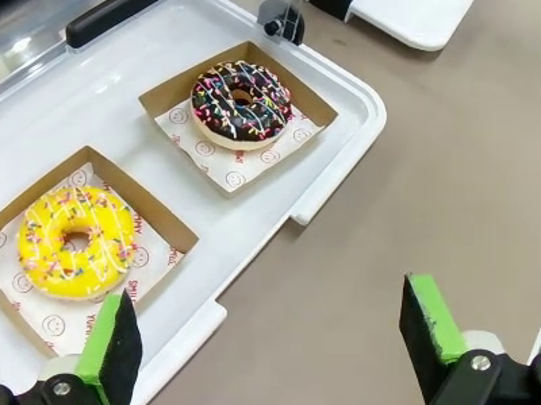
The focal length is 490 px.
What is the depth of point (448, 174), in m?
0.487
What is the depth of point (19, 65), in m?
0.239
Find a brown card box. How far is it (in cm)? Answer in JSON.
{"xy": [139, 199], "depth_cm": 38.7}
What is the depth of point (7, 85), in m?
0.233
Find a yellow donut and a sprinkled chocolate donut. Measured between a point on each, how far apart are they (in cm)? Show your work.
Yellow donut: pixel (64, 273), depth ≈ 33.1 cm
Sprinkled chocolate donut: pixel (241, 104), depth ≈ 44.8 cm
Offset across the image ≈ 18.2 cm
Depth offset = 44.8 - 33.1 = 11.7 cm
Distance = √(offset across the image² + depth offset²) = √(18.2² + 11.7²) = 21.6 cm
